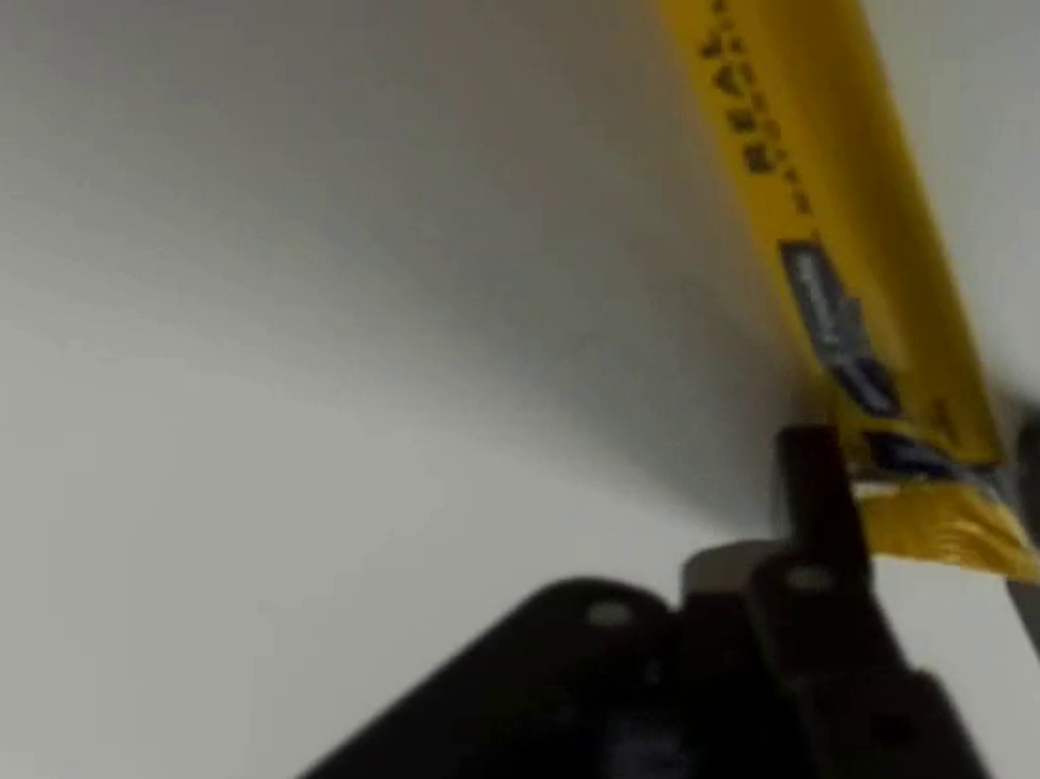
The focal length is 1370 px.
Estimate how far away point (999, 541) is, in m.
0.160
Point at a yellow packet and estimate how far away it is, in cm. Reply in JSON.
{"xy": [802, 110], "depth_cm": 13.7}
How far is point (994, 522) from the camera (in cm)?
15.8
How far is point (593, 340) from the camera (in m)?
0.166
